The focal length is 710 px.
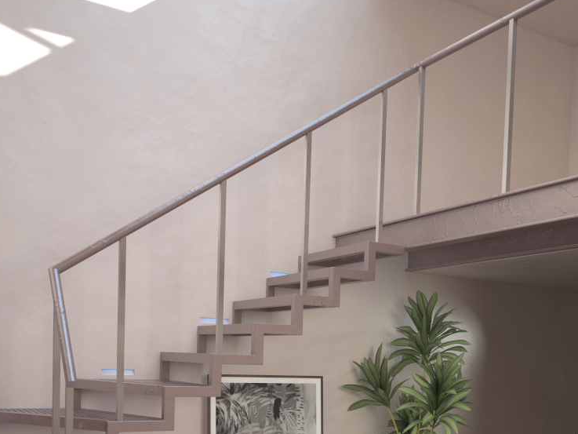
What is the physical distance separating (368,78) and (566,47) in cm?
231

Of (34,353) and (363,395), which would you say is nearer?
(34,353)

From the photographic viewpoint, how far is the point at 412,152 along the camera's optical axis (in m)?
5.96

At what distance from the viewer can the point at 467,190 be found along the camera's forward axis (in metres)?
6.18

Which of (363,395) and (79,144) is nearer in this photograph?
(79,144)

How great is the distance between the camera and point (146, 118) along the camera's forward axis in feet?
16.2

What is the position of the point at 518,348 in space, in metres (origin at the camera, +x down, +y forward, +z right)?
(1.15, 6.24, 2.07)

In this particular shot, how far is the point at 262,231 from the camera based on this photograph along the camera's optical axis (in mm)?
5211

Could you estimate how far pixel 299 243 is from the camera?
5.34 m

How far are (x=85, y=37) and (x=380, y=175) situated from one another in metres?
1.99

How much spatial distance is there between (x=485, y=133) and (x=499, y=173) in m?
0.36

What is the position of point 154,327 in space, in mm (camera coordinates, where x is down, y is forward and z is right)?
(721, 4731, -887)

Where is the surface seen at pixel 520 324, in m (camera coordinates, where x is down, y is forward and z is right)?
(0.94, 6.29, 2.09)

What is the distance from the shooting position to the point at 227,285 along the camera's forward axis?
16.5ft

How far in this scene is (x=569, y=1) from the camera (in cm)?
623

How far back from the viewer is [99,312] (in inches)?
180

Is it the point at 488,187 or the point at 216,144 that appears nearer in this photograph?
the point at 216,144

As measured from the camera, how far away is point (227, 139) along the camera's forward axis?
17.1ft

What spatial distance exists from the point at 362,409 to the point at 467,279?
1.51 metres

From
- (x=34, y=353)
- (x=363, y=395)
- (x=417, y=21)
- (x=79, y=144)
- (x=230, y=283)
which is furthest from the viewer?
(x=417, y=21)

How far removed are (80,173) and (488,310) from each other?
11.5 ft

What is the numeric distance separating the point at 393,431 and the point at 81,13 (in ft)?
11.8

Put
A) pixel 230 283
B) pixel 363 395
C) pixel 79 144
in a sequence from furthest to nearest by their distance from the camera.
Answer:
pixel 363 395 > pixel 230 283 > pixel 79 144
